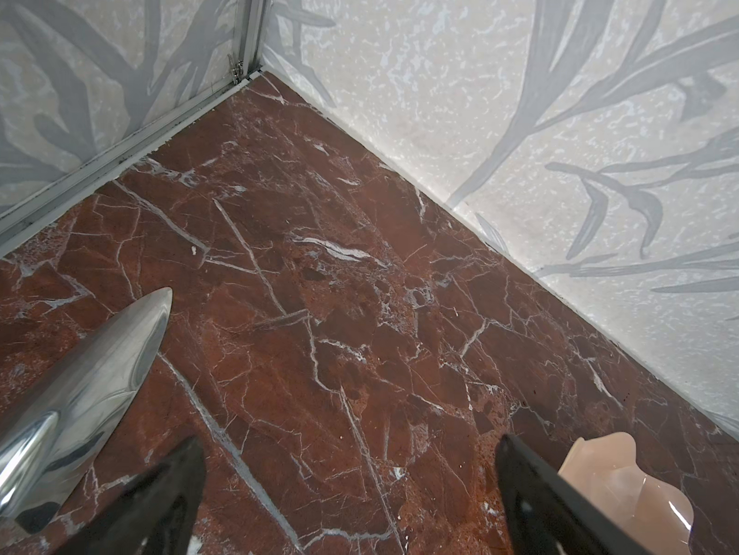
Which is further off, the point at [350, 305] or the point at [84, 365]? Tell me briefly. The point at [350, 305] is the more distant one.
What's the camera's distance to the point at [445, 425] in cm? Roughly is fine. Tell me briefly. I'd estimate 35 centimeters.
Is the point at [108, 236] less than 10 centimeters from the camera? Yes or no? no
